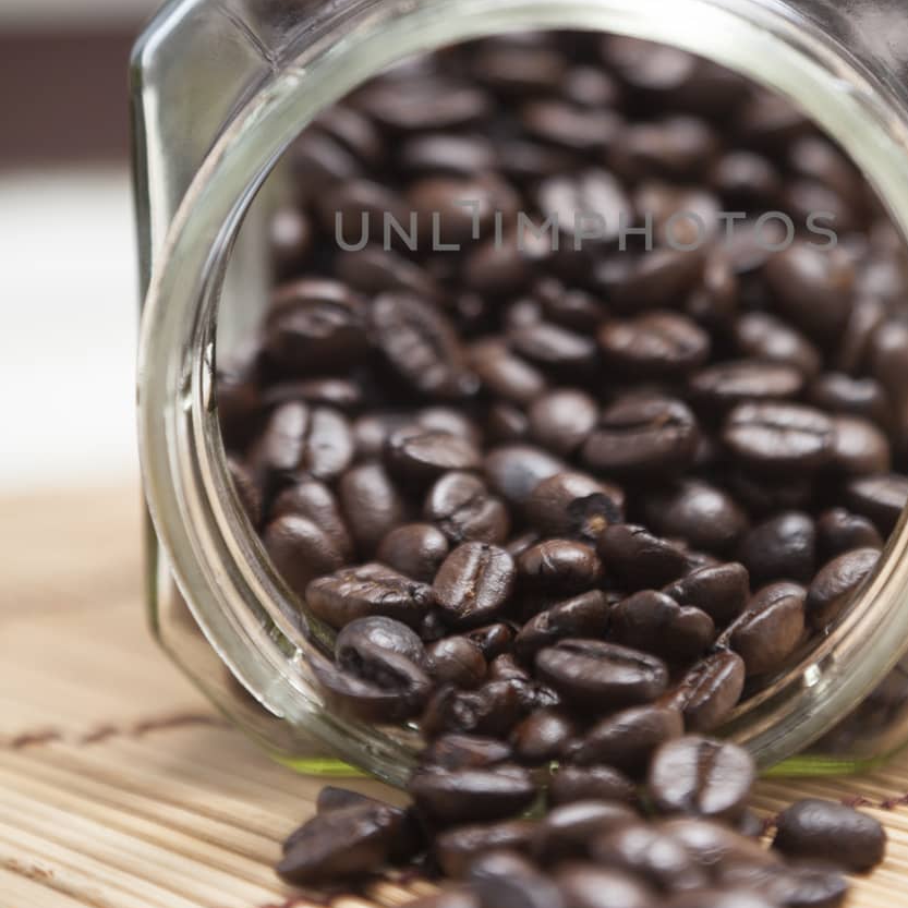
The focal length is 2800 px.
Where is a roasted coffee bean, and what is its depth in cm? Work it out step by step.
Pixel: (601, 673)
Endpoints: (537, 664), (666, 683)
Apparent size = √((666 - 537)² + (683 - 664)²) = 130 px
Real size ≈ 1.2 cm
Distance = focal length · real size / apparent size = 2800 · 1.2 / 130 = 25.8 cm
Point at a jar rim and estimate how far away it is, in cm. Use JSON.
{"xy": [566, 1], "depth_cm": 27.7}
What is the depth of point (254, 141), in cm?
26.4
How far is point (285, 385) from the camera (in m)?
0.303
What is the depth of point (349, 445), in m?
0.289
